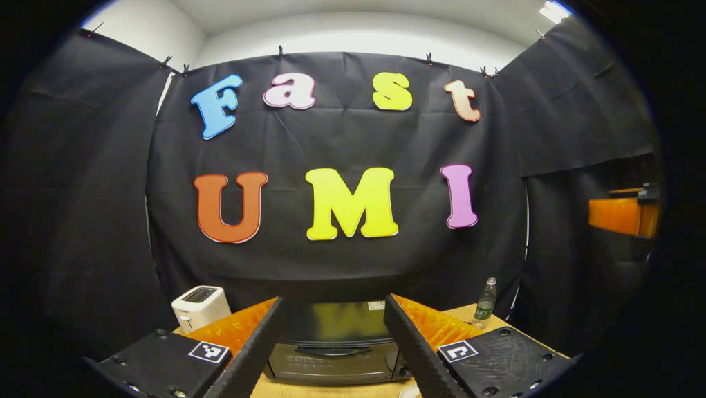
<question>Estimate the real-world distance between the closed oven at x=332, y=343 and the point at x=415, y=216. Answer in m. Digits only.</question>
<answer>0.582</answer>
<question>distance from camera to the closed oven at x=332, y=343? Answer in m. Digits only.</question>
<answer>0.320</answer>
<question>Estimate depth: the point at x=415, y=186. Answer in m. Digits only.</question>
<answer>0.810</answer>
<question>Nearer to camera: the point at x=264, y=340, or the point at x=353, y=106?</question>
<answer>point at x=264, y=340</answer>
<question>Depth ordering question: the point at x=415, y=216 in front of the point at x=257, y=329 relative to the camera? Answer yes or no.</question>
<answer>No</answer>
<question>Would you say the point at x=296, y=209 lies more than 2 m from where the camera is? Answer yes or no.</question>
<answer>No</answer>
